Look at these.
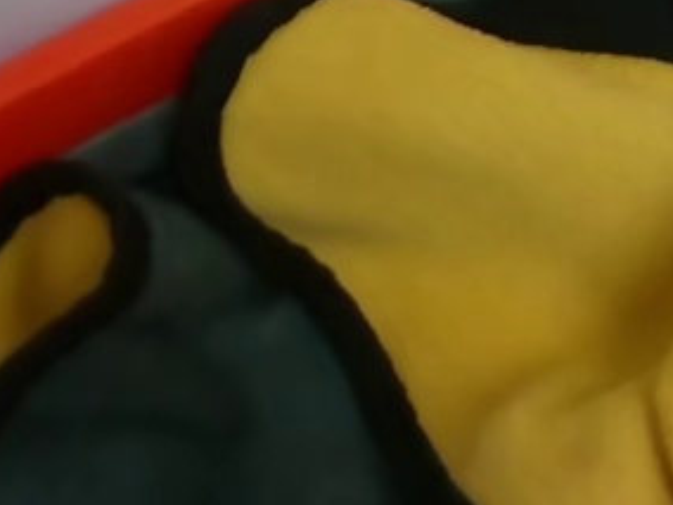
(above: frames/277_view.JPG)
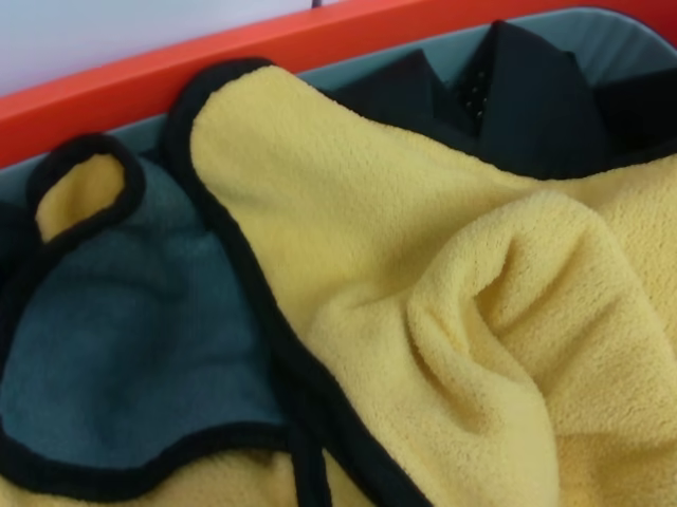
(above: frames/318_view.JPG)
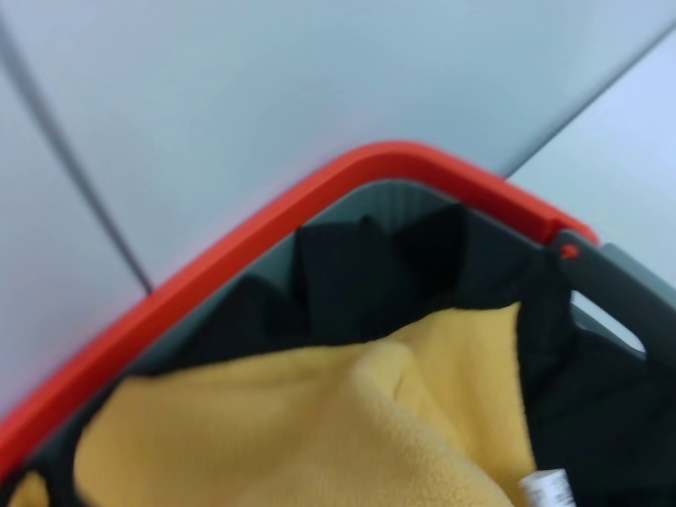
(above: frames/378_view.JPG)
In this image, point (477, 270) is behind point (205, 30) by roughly 6.3 centimetres.
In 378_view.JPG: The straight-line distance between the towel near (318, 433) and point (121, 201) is 12.6 centimetres.
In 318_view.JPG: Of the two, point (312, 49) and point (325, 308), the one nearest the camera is point (325, 308).
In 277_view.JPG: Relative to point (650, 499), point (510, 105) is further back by 3.7 centimetres.
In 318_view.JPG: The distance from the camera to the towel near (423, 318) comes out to 19.1 centimetres.
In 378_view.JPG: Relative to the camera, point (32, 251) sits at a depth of 25.2 centimetres.
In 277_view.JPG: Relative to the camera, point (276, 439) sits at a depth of 25.5 centimetres.
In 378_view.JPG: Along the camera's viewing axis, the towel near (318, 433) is 26.9 centimetres out.
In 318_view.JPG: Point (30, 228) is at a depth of 21.9 centimetres.
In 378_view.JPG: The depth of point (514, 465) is 26.0 centimetres.
